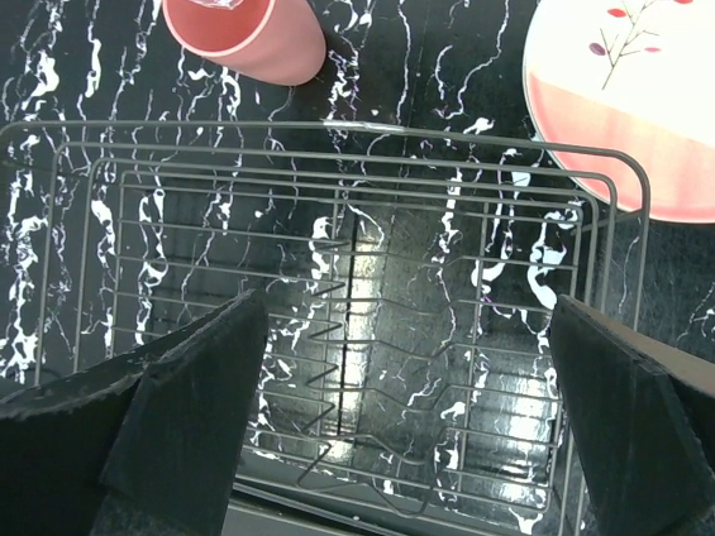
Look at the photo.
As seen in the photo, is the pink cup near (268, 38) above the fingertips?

Yes.

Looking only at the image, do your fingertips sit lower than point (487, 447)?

No.

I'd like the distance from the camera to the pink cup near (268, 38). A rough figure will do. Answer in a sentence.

The pink cup near (268, 38) appears at a camera distance of 30 cm.

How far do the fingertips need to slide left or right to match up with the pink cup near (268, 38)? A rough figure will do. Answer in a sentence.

The sideways correction needed to align the end effector with the pink cup near (268, 38) is 8 cm left.

